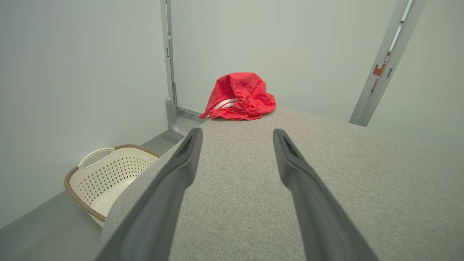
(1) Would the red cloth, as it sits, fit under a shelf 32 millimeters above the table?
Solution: No.
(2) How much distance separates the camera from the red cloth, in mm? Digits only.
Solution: 487
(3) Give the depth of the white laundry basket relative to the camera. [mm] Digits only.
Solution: 606
